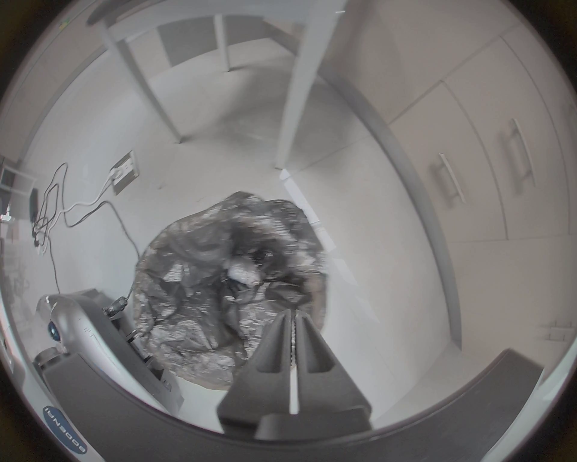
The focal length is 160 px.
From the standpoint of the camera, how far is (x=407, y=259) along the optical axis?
1.601 feet

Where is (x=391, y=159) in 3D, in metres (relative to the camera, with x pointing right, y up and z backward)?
(0.396, 0.280, -0.506)

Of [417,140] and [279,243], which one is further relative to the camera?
[417,140]

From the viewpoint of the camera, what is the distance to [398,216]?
492mm

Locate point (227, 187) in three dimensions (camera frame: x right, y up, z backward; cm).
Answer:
(-16.4, 11.6, -38.9)

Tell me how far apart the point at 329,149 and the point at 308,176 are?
0.410ft

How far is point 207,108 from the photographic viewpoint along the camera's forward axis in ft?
1.278

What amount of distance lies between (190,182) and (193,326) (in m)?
0.364

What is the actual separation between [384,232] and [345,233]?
0.505 ft

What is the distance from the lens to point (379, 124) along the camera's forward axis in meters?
0.446

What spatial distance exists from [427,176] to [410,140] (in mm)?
124

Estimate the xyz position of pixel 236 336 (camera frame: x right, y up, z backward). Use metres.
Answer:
(-0.068, -0.136, -0.171)

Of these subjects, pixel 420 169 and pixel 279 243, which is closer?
pixel 279 243

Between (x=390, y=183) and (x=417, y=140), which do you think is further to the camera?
(x=390, y=183)

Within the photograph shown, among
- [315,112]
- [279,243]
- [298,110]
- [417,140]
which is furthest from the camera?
[315,112]

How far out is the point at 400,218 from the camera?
1.616 feet

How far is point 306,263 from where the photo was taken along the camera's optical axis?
143mm

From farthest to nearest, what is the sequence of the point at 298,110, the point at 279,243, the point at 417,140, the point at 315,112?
the point at 315,112, the point at 417,140, the point at 298,110, the point at 279,243

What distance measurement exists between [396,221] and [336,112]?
1.486 ft

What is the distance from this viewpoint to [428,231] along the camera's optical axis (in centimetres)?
51.4

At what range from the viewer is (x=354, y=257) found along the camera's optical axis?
446 millimetres

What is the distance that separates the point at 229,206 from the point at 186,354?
18.3 cm

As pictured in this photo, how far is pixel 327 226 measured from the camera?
1.430 feet
